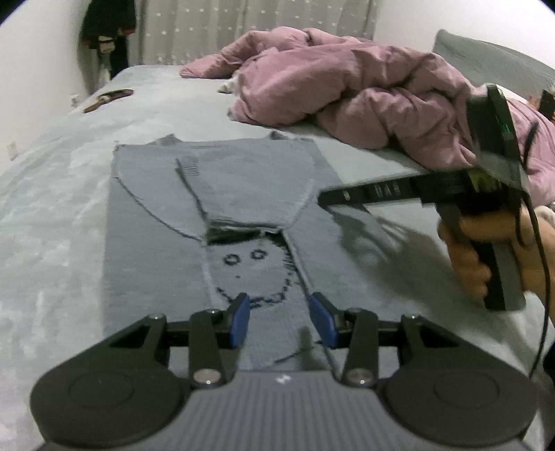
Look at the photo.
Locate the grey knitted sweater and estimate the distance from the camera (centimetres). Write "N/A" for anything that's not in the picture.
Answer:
242,180, 27.6 cm
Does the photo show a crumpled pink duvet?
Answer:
Yes.
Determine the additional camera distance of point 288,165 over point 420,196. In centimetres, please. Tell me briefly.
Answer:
Approximately 16.2 cm.
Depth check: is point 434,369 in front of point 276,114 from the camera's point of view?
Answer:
Yes.
